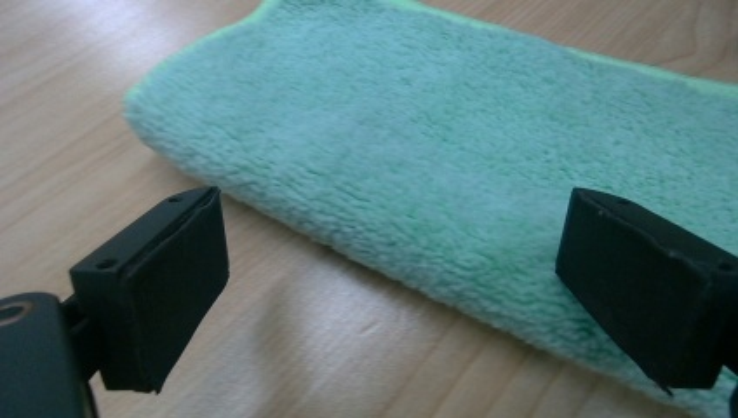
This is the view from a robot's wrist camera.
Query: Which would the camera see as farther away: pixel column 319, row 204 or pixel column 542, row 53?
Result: Of pixel column 319, row 204 and pixel column 542, row 53, the camera is farther from pixel column 542, row 53.
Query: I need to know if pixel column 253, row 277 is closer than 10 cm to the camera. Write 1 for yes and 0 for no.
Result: 0
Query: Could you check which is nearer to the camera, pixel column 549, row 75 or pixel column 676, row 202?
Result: Comparing pixel column 549, row 75 with pixel column 676, row 202, the nearer to the camera is pixel column 676, row 202.
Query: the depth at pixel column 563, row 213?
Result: The estimated depth of pixel column 563, row 213 from the camera is 10.7 cm.
